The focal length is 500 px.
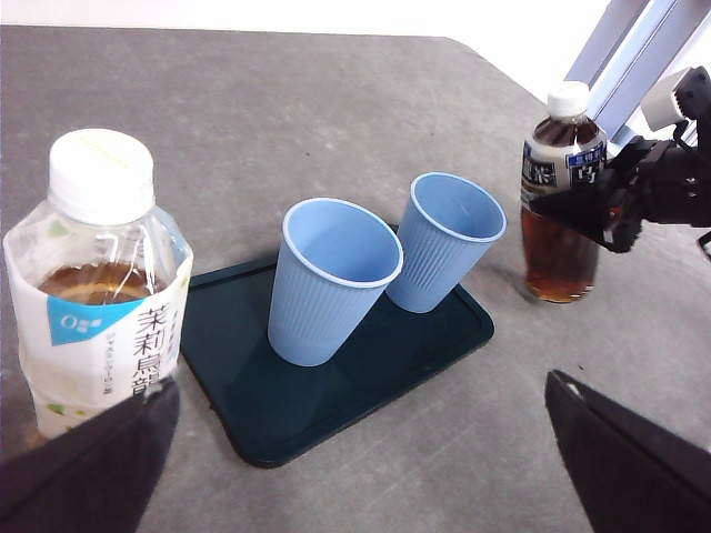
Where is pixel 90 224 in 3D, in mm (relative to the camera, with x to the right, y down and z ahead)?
(-89, -14, 164)

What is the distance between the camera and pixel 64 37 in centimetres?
59.3

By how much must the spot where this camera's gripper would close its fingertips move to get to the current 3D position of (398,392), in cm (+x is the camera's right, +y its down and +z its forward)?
(2.5, 6.8, 27.0)

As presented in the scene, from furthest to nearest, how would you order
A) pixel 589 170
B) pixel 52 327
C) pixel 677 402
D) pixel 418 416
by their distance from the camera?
pixel 677 402, pixel 589 170, pixel 418 416, pixel 52 327

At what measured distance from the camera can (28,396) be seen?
0.31 m

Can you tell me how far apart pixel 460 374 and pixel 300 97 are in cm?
44.1

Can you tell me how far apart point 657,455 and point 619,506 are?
1.7 cm

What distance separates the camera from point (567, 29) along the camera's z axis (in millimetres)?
1405

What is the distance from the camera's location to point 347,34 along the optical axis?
899 millimetres

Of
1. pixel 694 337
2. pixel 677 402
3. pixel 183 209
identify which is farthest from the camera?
pixel 694 337

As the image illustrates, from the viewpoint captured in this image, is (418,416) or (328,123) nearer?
(418,416)

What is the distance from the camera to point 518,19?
1.21 metres

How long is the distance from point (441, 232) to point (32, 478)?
0.33m

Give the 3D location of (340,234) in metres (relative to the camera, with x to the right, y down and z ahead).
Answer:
(-0.018, -0.024, 0.372)

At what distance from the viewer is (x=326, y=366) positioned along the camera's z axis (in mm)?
390

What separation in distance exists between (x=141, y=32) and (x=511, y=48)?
3.109ft

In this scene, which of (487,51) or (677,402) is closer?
(677,402)

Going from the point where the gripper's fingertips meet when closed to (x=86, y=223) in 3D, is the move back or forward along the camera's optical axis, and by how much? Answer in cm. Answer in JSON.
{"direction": "forward", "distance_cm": 4.1}

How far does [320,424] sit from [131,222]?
228mm

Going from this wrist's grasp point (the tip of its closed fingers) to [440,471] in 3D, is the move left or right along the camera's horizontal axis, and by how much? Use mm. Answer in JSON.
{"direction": "right", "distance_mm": 54}

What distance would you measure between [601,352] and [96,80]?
61.1 centimetres

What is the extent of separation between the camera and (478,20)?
1.11 meters

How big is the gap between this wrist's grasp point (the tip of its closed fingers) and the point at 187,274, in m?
0.11

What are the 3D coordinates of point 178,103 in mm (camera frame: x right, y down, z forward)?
(-211, -186, 575)

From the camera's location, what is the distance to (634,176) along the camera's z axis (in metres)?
0.41

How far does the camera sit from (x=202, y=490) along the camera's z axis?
304 millimetres
